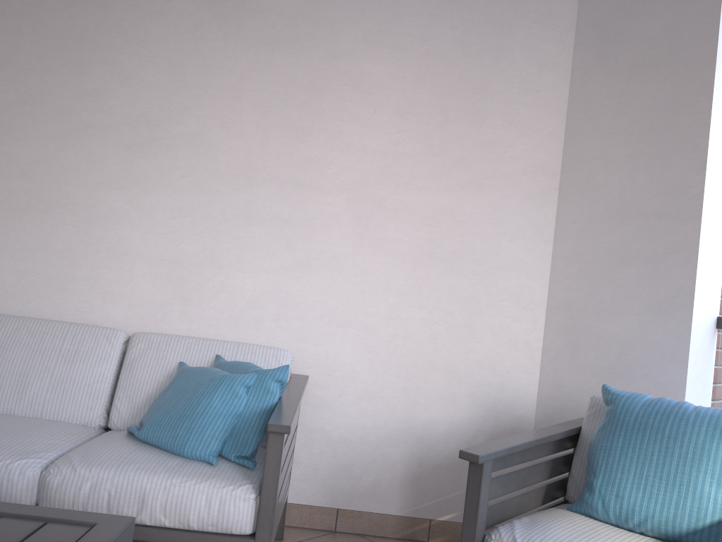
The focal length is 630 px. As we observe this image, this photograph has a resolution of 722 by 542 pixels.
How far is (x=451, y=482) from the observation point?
2.69 meters

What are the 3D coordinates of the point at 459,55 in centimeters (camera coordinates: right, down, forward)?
(44, -96, 278)

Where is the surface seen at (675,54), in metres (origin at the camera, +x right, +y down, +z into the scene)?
(1.25, -0.86, 2.49)

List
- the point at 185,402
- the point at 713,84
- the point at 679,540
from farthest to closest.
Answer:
the point at 713,84, the point at 185,402, the point at 679,540

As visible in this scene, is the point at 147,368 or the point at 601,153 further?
the point at 601,153

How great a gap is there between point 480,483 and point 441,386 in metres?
0.93

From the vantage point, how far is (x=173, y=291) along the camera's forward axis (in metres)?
2.70

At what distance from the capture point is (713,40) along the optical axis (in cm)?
240

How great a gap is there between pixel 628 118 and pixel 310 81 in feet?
4.45

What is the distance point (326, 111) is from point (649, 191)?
1.38 m

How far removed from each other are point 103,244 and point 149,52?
0.87 metres

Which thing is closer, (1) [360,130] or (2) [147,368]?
(2) [147,368]

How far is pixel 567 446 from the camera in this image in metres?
2.24

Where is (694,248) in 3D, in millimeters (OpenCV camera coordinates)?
(1256, -84, 2357)

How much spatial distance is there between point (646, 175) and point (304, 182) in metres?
1.41

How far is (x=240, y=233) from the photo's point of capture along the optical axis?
272cm

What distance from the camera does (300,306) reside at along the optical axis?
2.71m

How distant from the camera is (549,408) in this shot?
2.67 meters

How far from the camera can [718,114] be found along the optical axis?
244 centimetres

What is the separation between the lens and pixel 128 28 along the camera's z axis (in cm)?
276

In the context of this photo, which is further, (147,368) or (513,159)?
(513,159)

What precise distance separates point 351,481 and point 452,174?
4.60ft

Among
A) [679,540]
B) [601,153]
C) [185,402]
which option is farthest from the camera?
[601,153]
